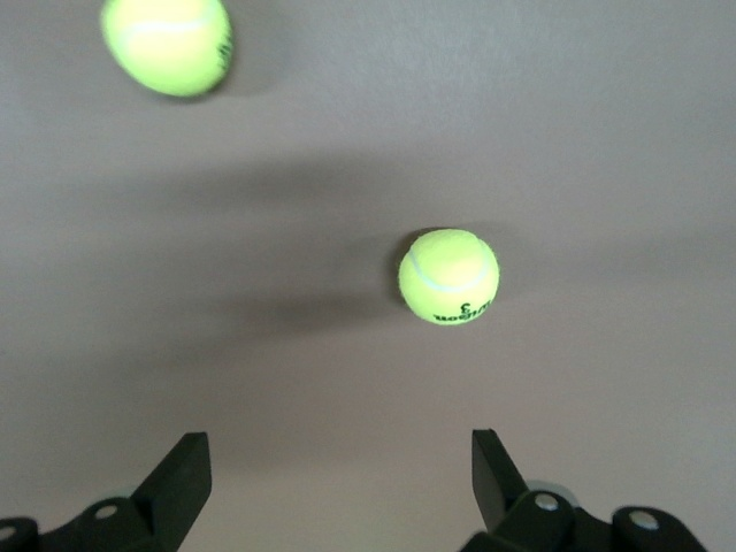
**What forward advance puts the fingertips level with the tennis ball at pixel (173, 45)?**
About 9.7 cm.

**How much should the hand move in the plane perpendicular to the gripper's axis to point right at the tennis ball at pixel (173, 45)?**
Left 9.5 cm, up 17.6 cm.

